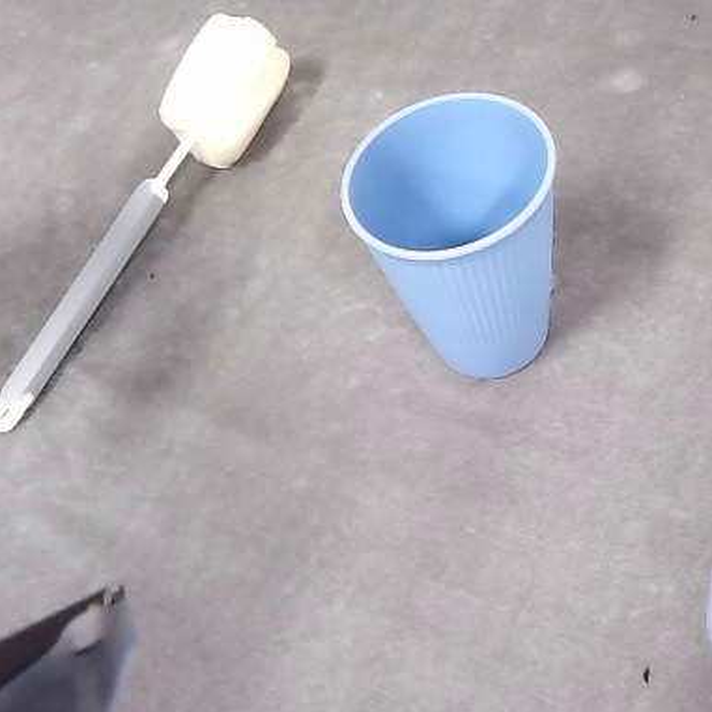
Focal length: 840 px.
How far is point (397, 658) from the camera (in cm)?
35.0
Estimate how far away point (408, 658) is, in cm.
34.8
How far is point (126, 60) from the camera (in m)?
0.574
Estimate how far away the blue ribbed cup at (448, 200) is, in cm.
35.6
